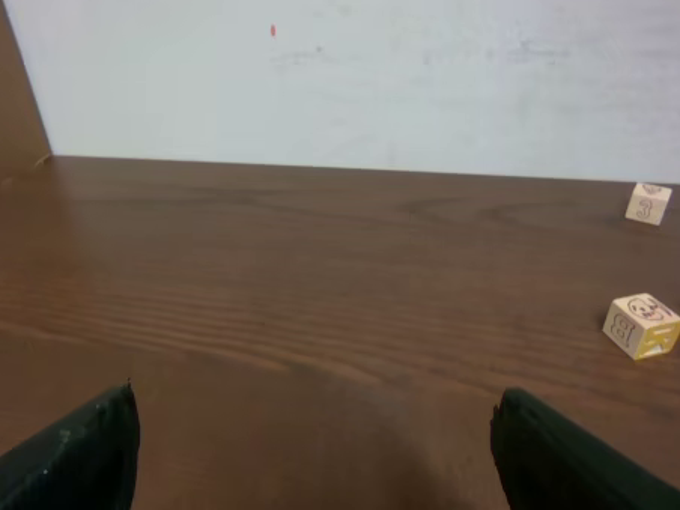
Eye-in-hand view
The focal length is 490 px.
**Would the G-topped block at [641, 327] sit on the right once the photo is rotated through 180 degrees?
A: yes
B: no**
B: no

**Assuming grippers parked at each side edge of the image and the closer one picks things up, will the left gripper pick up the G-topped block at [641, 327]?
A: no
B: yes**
A: no

